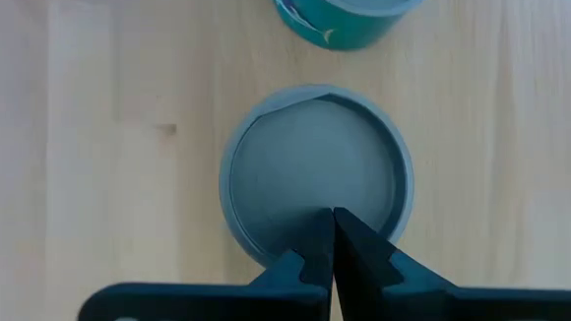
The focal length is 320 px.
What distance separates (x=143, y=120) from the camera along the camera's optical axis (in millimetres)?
238

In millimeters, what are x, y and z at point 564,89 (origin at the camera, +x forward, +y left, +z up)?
(150, -138, 35)

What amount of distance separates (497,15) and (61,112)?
29.1 centimetres

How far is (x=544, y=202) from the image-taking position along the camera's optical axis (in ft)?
0.482

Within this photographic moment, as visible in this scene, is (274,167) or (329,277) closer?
(329,277)

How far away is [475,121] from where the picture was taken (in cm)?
14.2

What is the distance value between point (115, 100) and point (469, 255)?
0.856 ft

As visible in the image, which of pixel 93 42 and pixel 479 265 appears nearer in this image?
pixel 479 265

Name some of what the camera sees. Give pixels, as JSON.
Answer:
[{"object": "teal can", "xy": [347, 9]}, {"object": "grey-topped can", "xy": [317, 177]}]

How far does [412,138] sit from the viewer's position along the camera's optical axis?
139 mm

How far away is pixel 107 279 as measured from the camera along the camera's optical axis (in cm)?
25.0

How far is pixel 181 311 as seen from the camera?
3.6 cm

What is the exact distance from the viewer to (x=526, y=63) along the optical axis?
0.147m

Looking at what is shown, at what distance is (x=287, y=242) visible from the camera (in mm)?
134

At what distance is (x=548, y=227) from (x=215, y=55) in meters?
0.228

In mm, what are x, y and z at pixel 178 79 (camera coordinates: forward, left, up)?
(237, 78, 59)

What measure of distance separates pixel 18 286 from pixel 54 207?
62mm

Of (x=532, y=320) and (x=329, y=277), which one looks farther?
(x=329, y=277)
